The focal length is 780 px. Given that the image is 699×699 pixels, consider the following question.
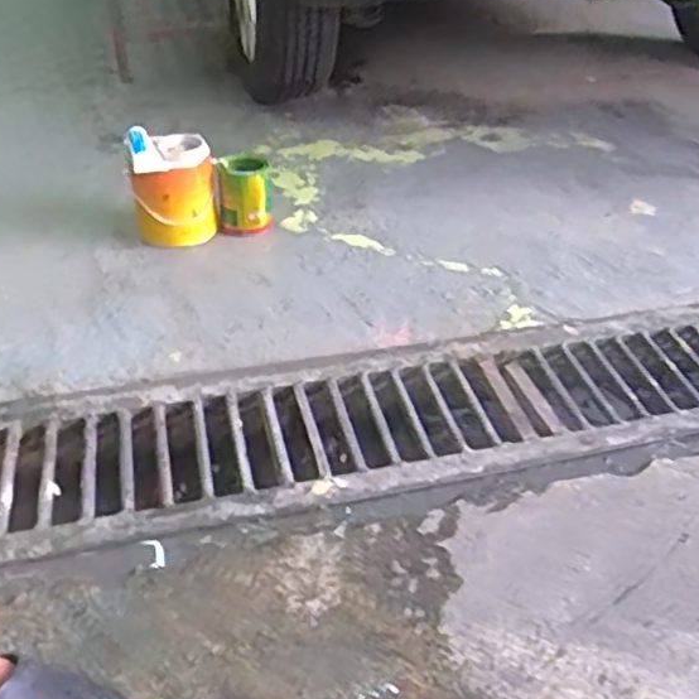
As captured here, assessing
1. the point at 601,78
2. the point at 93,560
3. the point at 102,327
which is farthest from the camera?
the point at 601,78

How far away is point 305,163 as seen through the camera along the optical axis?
1778 millimetres

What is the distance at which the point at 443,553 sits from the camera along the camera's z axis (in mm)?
923

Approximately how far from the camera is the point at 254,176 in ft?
4.874

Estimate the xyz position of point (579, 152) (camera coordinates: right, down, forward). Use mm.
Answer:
(556, -477, 1864)

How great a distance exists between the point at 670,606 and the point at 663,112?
1795 millimetres

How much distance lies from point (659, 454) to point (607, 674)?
0.399m

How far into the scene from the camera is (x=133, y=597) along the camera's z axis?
34.43 inches

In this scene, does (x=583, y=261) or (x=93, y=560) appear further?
(x=583, y=261)

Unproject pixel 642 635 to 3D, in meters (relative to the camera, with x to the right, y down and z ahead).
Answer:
(0.307, 0.298, 0.813)

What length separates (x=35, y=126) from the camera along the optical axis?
1960 mm

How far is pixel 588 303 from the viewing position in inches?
53.55

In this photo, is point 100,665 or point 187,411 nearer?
point 100,665

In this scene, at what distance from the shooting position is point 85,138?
6.271 ft

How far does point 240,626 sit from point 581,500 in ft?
1.528

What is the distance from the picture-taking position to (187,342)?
4.078 feet

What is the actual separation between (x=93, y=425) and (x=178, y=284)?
13.36 inches

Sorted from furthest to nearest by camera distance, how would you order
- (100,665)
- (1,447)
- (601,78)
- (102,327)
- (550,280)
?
(601,78)
(550,280)
(102,327)
(1,447)
(100,665)

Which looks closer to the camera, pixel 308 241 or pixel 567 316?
pixel 567 316

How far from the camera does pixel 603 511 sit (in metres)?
0.987

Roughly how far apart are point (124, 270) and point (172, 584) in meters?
0.695

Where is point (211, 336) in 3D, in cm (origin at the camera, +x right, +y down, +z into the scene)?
(-22.2, -2.1, 125.0)

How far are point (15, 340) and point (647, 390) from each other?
1025 millimetres
